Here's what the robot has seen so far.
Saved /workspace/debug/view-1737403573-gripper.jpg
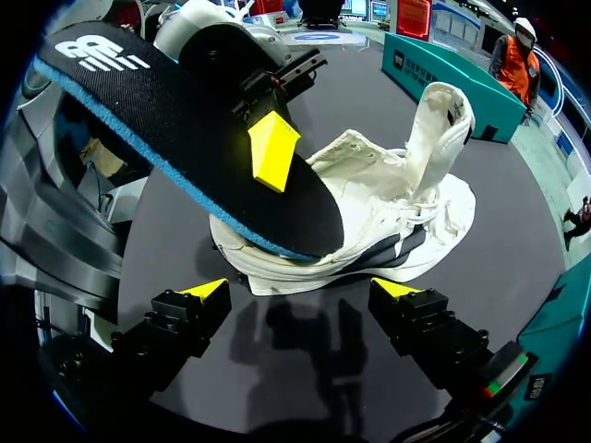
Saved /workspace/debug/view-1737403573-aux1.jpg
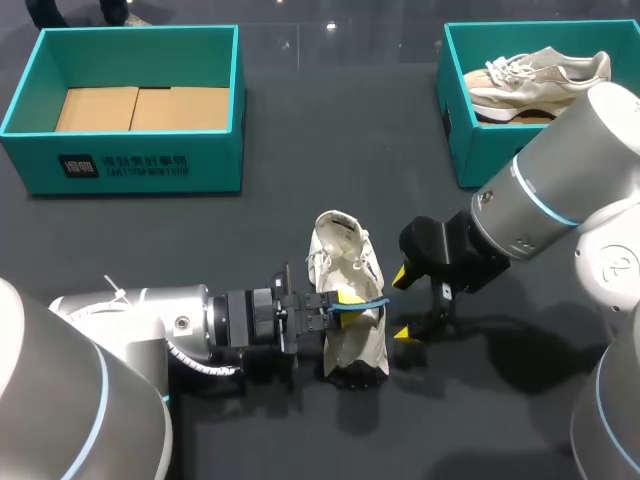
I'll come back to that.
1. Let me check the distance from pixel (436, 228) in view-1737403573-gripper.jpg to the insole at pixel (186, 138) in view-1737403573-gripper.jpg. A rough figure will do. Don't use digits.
nineteen centimetres
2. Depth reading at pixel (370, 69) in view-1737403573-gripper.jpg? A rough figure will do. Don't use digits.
forty-seven centimetres
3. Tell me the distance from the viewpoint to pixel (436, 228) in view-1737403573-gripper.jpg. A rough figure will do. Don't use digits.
fourteen centimetres
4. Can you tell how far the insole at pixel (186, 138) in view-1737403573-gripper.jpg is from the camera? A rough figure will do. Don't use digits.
six centimetres
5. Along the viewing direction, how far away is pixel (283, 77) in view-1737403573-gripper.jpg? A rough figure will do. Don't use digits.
thirteen centimetres
